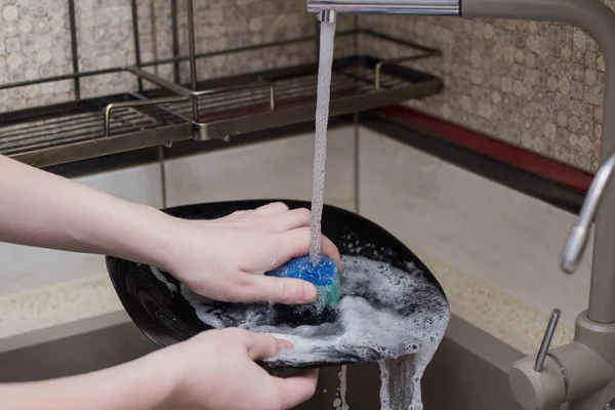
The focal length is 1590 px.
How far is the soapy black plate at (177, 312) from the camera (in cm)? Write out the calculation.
Endpoints: (112, 283), (441, 285)
True span ≈ 27.4 cm
Apparent span = √((441 - 112)² + (285 - 283)²) = 329 px
Depth = focal length × true span / apparent span = 1590 × 27.4 / 329 = 132.4 cm
